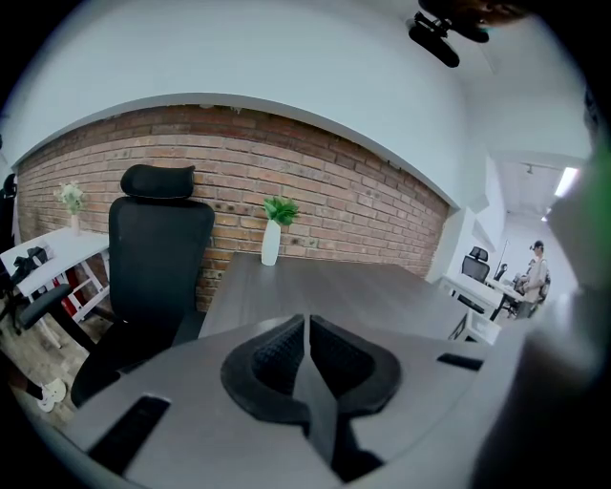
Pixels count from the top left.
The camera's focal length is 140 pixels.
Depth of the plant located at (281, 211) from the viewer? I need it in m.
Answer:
0.561 metres
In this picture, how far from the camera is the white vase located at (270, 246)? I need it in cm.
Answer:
60.4 centimetres
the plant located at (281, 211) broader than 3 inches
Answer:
Yep
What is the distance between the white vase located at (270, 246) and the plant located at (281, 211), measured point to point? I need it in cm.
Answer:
15.7 centimetres
